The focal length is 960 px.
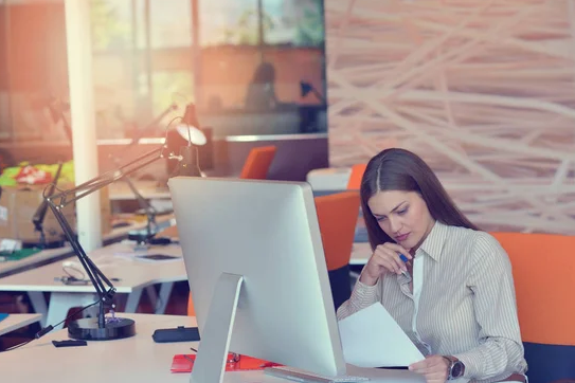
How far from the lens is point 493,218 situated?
651cm

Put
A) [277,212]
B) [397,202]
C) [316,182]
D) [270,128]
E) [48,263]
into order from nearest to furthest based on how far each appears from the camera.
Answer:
[277,212]
[397,202]
[48,263]
[316,182]
[270,128]

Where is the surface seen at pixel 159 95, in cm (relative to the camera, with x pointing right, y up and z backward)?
(-114, 85, -853)

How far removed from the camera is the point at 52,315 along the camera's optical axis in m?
3.61

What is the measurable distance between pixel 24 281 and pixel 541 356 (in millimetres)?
2054

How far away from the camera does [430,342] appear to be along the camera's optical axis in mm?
2377

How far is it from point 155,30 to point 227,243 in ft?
22.5

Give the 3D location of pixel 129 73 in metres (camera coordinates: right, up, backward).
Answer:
(-1.41, 1.06, -8.57)

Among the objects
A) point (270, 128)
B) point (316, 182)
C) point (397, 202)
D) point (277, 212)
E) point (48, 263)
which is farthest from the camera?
point (270, 128)

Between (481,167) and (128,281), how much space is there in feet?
11.5

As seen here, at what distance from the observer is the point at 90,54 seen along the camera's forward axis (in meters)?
4.56

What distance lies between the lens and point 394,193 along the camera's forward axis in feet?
7.84

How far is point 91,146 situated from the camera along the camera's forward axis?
15.1ft

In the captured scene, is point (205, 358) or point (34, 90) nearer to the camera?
point (205, 358)

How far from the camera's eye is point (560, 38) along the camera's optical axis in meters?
6.24

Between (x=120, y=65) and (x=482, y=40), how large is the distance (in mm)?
3567

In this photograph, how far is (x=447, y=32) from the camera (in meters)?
6.40

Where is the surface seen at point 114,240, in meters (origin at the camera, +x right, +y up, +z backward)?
(-0.91, -0.26, -5.02)

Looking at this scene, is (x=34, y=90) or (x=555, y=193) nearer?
(x=555, y=193)

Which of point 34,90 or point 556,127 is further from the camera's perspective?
point 34,90

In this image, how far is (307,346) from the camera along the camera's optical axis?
74.4 inches

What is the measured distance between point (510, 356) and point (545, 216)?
441cm

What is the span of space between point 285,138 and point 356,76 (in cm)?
154
